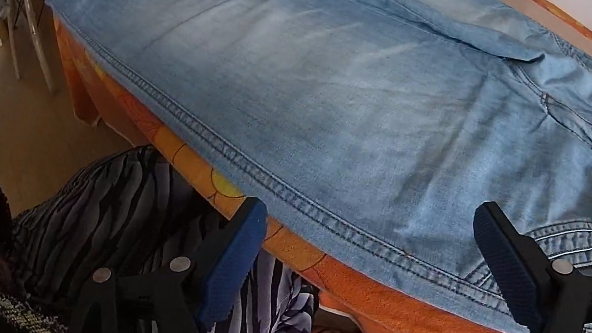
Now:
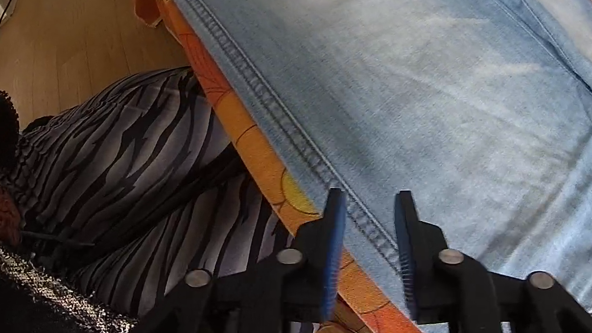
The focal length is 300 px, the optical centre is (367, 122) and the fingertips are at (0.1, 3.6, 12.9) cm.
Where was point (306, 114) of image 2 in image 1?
[220, 124]
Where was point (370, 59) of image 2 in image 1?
[263, 75]
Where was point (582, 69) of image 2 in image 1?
[455, 31]
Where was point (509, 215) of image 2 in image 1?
[415, 159]
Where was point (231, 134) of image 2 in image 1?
[168, 156]
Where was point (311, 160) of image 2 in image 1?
[229, 154]
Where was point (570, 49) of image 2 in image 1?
[438, 19]
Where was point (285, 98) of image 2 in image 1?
[203, 117]
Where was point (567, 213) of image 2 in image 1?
[476, 144]
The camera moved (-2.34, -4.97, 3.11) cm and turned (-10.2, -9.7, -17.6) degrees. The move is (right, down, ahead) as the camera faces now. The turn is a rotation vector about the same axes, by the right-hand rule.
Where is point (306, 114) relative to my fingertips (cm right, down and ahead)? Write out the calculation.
Match in image 1: (220, 124)
Lens distortion: large, but it mostly cancels out here
Without the rotation = (220, 124) rotated by (10.2, 9.7, 17.6) degrees = (289, 37)
Disparity in y = 37 - 114 = -77 px
Pixels from centre = 37 - 122 = -85 px
Depth = (focal length · move down - pixels from centre · move ahead) / disparity = (300 · (-4.97) - (-85) · 3.11) / (-77) = (-1491 - (-264.35)) / (-77) = -1226.65 / (-77) = 15.9 cm
Right of the camera = (x - centre x) · depth / focal length = (306 - 367) · 15.9 / 300 = -3.2 cm
Down from the camera = (y - centre y) · depth / focal length = (114 - 122) · 15.9 / 300 = -0.4 cm
From the fingertips = (right, down, depth) - fingertips = (-3.2, -0.4, 15.9) - (0.1, 3.6, 12.9) = (-3.3, -4.0, 3.0) cm
Would the fingertips close on that exact spot? no
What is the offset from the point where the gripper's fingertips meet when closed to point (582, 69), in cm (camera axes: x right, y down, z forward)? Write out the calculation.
Match in image 1: (455, 31)
Lens distortion: too large to triangulate
Depth by eye ≈ 19.7 cm
Right of the camera ≈ 17.7 cm
Down from the camera ≈ -4.3 cm
From the fingertips = (right, down, depth) - fingertips = (17.7, -4.3, 19.7) - (0.1, 3.6, 12.9) = (17.6, -7.9, 6.8) cm
Would the fingertips close on that exact spot? no
